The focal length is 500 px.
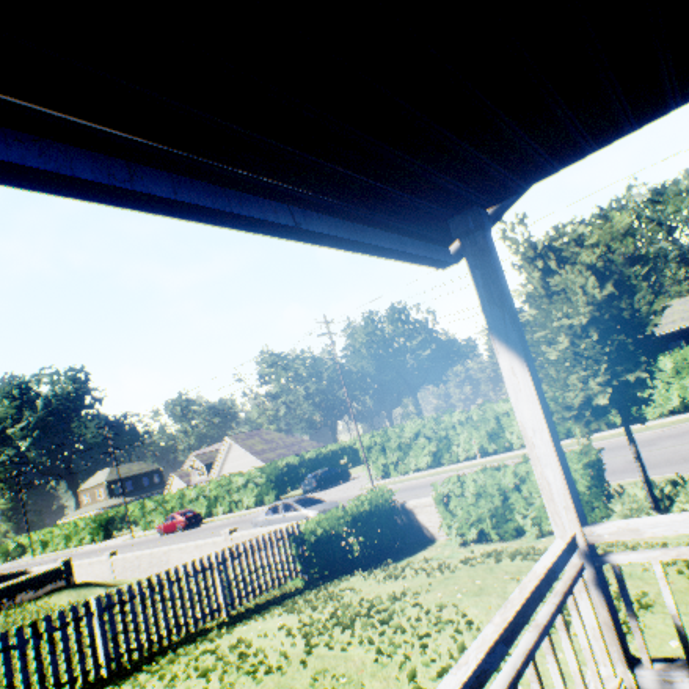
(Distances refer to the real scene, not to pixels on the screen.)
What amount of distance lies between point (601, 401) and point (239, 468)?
180 ft

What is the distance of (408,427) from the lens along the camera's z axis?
32.8 m

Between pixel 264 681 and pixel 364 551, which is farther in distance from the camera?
pixel 364 551

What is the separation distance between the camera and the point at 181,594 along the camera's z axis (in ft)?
31.1

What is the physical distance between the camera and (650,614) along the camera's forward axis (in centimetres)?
566

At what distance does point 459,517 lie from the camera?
40.9 ft

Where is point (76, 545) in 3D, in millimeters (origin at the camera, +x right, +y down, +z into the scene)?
(-33897, 25697, 65038)

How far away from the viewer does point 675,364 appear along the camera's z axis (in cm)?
2355

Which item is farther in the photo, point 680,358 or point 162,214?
point 680,358

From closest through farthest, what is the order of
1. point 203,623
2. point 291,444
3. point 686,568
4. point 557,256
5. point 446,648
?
point 446,648 → point 686,568 → point 203,623 → point 557,256 → point 291,444

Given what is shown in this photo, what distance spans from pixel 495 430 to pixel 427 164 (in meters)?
28.6

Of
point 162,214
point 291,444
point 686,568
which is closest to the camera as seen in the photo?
point 162,214

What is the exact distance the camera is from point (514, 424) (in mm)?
28833

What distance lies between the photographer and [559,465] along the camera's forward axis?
11.1 ft

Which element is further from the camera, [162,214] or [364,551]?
[364,551]

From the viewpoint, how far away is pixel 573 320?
9.94 m

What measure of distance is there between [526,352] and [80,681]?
29.6ft

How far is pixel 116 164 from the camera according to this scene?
2.15 metres

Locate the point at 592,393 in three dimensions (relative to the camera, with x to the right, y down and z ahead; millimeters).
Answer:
(5125, 1013, 9992)

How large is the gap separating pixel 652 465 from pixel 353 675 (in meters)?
13.8

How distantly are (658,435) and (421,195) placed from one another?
2188 centimetres

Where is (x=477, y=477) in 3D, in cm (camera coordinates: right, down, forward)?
(344, 342, 1249)

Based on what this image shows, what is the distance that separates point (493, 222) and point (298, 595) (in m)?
8.84
